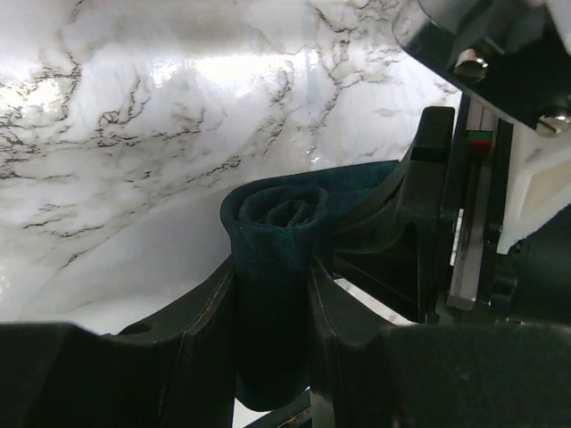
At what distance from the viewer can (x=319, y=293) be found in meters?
0.098

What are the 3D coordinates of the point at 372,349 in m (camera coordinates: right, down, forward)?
(0.009, 0.014, 0.037)

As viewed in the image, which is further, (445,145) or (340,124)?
(340,124)

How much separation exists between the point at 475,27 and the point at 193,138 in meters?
0.139

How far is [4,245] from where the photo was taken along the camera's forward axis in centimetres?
14.5

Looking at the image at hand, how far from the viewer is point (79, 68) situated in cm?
14.5

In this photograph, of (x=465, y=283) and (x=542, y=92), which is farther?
(x=465, y=283)

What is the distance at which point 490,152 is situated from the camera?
0.360ft

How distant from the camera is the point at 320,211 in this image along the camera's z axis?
0.478 ft

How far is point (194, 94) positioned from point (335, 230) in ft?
0.317

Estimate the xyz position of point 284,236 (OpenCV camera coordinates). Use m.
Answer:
(-0.001, 0.006, 0.120)

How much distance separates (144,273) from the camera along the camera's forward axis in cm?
17.7

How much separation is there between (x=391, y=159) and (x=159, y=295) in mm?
177

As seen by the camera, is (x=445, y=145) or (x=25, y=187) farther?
(x=25, y=187)

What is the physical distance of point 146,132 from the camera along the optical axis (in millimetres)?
164

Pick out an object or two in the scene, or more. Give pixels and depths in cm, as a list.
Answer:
- roll (275, 213): 15.5 cm

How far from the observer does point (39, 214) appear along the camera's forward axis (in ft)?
0.488

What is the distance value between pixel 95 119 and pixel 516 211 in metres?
0.162
